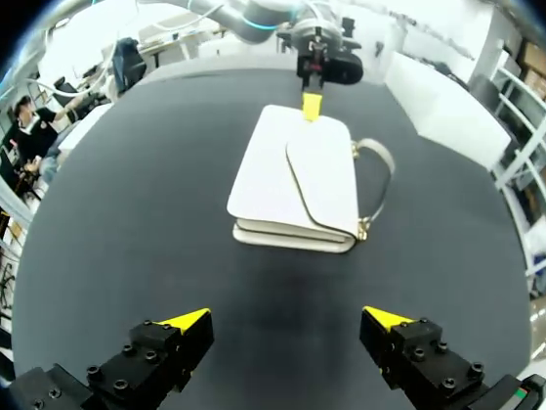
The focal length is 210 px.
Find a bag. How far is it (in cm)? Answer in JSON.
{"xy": [275, 182], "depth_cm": 20.4}
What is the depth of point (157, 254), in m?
0.219
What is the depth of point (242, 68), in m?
0.514
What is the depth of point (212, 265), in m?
0.220
